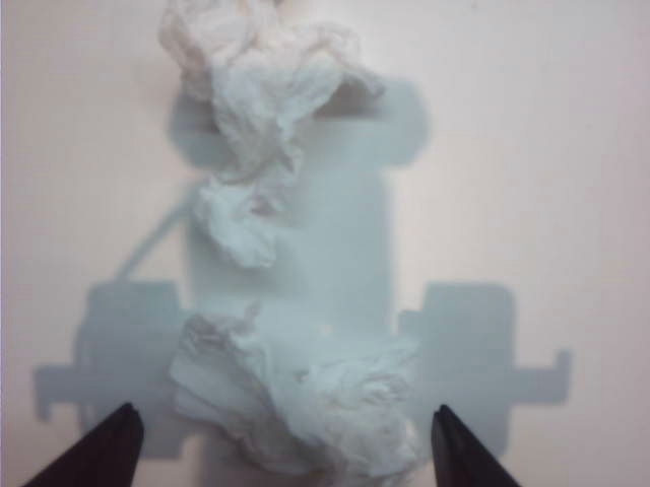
distance from camera to the spot at pixel column 440, row 136? In cm, please. Just the number.
Answer: 15.3
From the camera's point of view, is the spot at pixel column 24, row 360 more than 28 centimeters away?
Answer: No
Give the depth of the spot at pixel column 418, row 129 relative to the camera. In cm, please. Just the number.
Answer: 15.3
How long would a straight line from the spot at pixel column 418, row 129 to the spot at pixel column 24, row 360 be? In cm, please. Just the number.
Answer: 15.7
Distance between the spot at pixel column 129, row 32 and the spot at pixel column 440, row 136 please
In cm, please. Just the number.
Answer: 10.6
depth from camera for the spot at pixel column 359, row 228
In cm, please. Just the number.
Answer: 15.6
